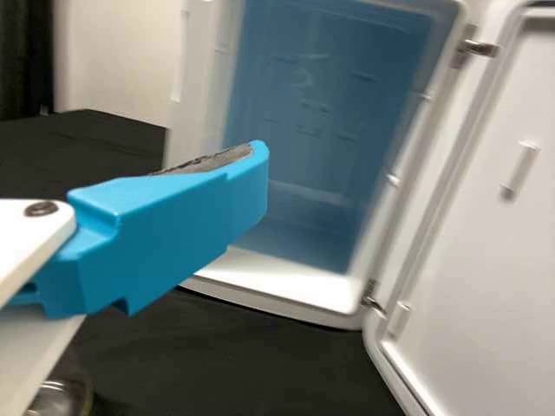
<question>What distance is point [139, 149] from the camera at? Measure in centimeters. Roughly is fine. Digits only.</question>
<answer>87</answer>
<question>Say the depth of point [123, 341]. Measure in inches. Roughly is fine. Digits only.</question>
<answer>15</answer>
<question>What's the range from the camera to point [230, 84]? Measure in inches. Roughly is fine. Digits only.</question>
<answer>18</answer>
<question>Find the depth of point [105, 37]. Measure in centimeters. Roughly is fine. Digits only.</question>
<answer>99</answer>
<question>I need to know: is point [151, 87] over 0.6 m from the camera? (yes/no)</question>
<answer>yes</answer>
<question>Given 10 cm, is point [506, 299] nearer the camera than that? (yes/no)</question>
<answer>no</answer>
